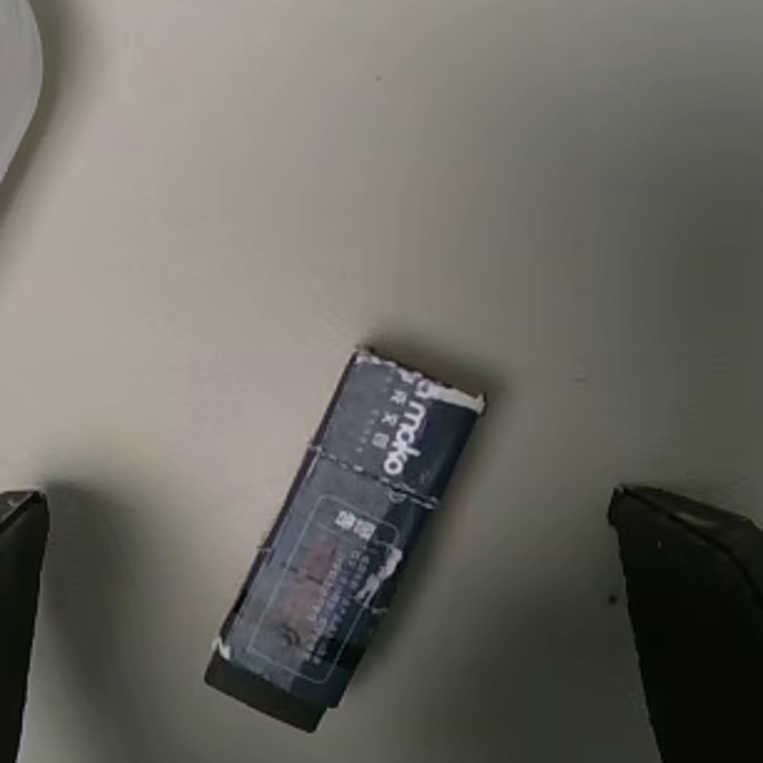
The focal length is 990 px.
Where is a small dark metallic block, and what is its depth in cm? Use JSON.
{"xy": [370, 494], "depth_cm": 11.0}
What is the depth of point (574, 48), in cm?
11.7
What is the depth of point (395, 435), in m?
0.109
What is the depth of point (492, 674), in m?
0.125
